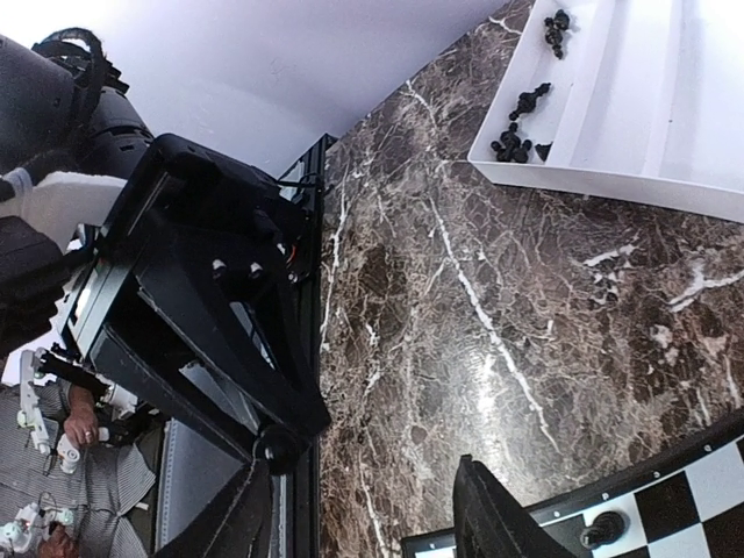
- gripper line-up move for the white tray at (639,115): right 22.5 centimetres / up 10.0 centimetres
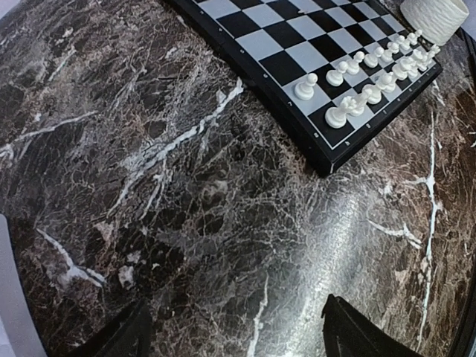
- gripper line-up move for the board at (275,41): right 3.7 centimetres / up 11.8 centimetres
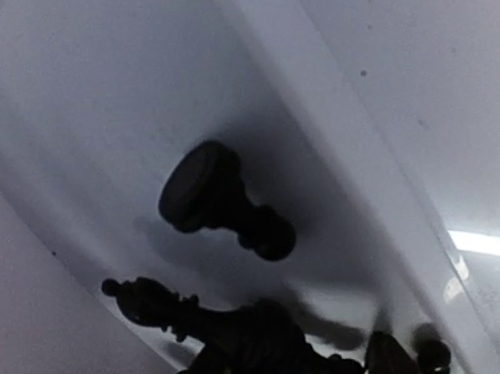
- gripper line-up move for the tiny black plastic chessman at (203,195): left 1.6 centimetres / up 5.1 centimetres
